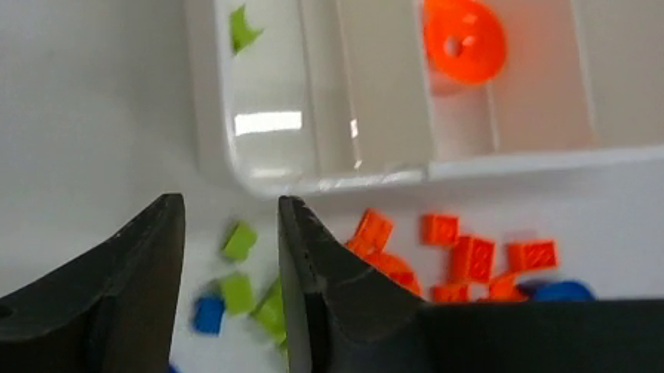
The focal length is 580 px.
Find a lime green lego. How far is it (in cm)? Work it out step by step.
Pixel: (236, 284)
Edges: (232, 274), (241, 312)
Size in pixels = sqrt((241 - 232)^2 + (312 - 274)^2) = 39 px
Physical size ≈ 1.7 cm
Depth = focal length * physical size / size in pixels = 580 * 1.7 / 39 = 25.3 cm
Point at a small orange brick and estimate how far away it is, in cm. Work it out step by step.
Pixel: (437, 228)
Edges: (420, 229), (458, 229)
Size in pixels = 458 - 420 = 38 px
Physical size ≈ 2.1 cm
Depth = focal length * physical size / size in pixels = 580 * 2.1 / 38 = 32.1 cm
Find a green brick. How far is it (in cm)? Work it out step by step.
Pixel: (243, 239)
Edges: (231, 260), (248, 227)
Size in pixels = sqrt((248 - 231)^2 + (260 - 227)^2) = 37 px
Physical size ≈ 1.7 cm
Depth = focal length * physical size / size in pixels = 580 * 1.7 / 37 = 26.6 cm
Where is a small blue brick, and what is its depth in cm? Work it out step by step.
Pixel: (209, 307)
Edges: (205, 334), (212, 294)
Size in pixels = sqrt((212 - 205)^2 + (334 - 294)^2) = 41 px
Physical size ≈ 1.7 cm
Depth = focal length * physical size / size in pixels = 580 * 1.7 / 41 = 24.0 cm
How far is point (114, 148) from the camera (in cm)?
25.9
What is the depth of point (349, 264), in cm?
9.7
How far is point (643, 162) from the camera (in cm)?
35.9
